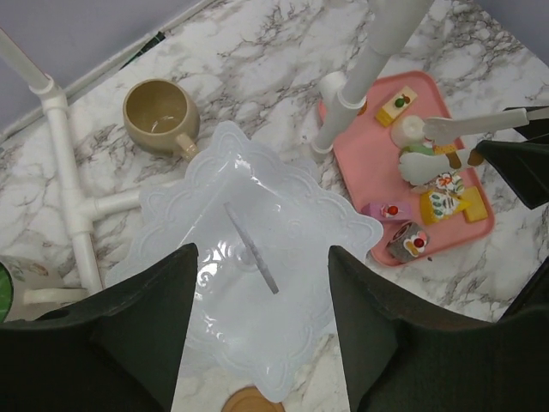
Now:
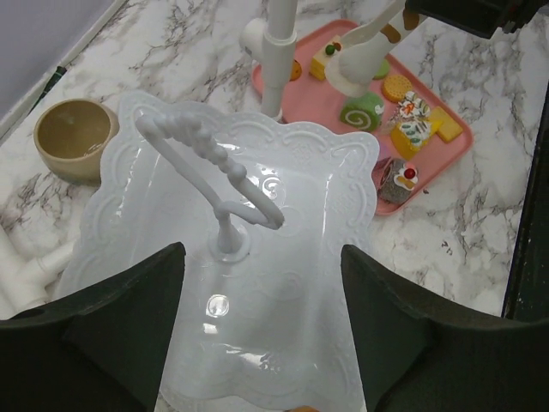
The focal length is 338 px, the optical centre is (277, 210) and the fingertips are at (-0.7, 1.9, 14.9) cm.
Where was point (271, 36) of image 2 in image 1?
[342, 98]
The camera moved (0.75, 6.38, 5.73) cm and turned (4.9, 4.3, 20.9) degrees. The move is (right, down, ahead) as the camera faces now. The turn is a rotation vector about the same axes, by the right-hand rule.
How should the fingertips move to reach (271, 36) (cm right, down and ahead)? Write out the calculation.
Match in image 1: (342, 98)
Lens distortion: small
Without the rotation = (342, 98) rotated by (-4.9, -4.3, -20.9) degrees = (278, 119)
Parallax in y = 119 - 36 = 83 px
Pixels from centre = 119 - 210 = -91 px
Depth = (focal length × move down - pixels from centre × move ahead) / parallax = (338 × 6.38 - (-91) × 5.73) / 83 = (2156.44 - (-521.43)) / 83 = 2677.87 / 83 = 32.3 cm
Right of the camera ≈ -0.6 cm
Down from the camera ≈ -16.8 cm
From the fingertips = (right, down, depth) - fingertips = (-0.6, -16.8, 32.3) - (-0.7, 1.9, 14.9) = (0.1, -18.7, 17.4) cm
If I closed now, would that point be between the fingertips? no
